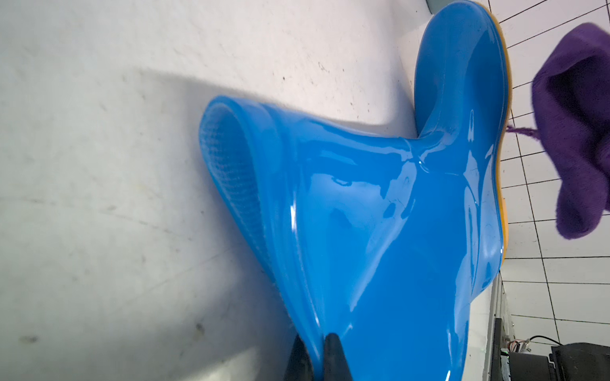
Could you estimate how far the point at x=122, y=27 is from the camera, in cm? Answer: ~7.2 centimetres
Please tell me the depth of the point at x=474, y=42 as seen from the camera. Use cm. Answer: ~21.1 centimetres
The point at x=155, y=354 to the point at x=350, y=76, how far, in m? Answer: ~0.166 metres
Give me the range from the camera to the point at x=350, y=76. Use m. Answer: ~0.174 metres
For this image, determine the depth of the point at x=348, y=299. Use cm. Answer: ~10.7 centimetres
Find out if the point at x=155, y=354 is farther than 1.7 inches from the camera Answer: yes
